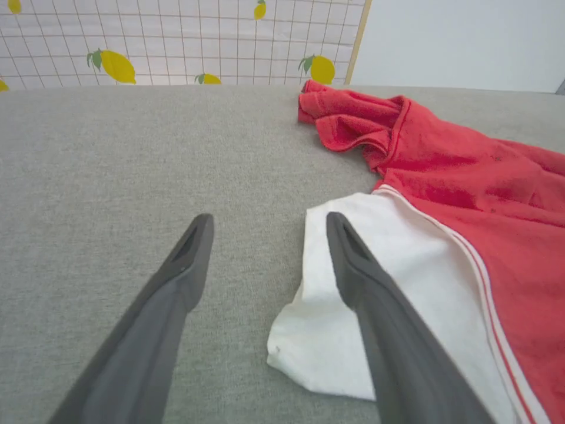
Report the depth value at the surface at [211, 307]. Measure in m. 0.151 m
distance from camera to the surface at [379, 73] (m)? 1.128 m
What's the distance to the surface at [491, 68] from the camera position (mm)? 1222 mm
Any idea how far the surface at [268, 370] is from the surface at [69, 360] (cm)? 9.3 cm
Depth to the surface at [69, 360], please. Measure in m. 0.125 m
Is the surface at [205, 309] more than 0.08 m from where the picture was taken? Yes
